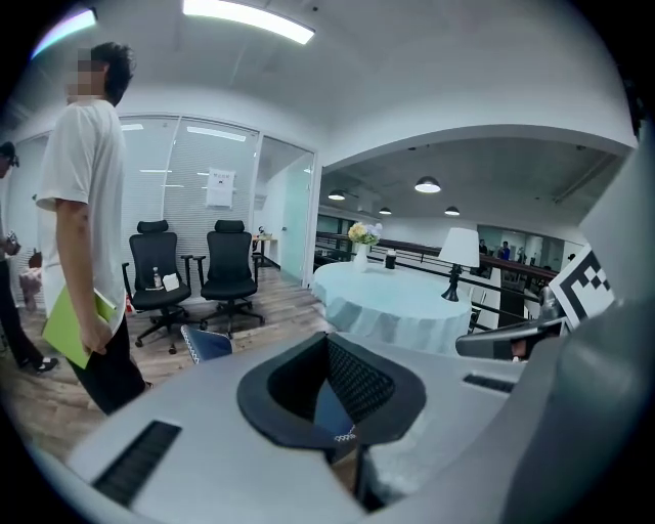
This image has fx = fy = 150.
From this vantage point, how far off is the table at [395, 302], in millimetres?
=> Approximately 625 millimetres.
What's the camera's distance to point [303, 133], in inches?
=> About 82.3 inches.
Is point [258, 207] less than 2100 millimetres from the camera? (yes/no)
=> no
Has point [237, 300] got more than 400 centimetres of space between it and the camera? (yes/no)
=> no
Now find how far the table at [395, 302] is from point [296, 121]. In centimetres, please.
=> Straight line: 285.6 centimetres.
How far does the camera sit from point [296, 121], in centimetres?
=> Somewhere near 195.5 centimetres.
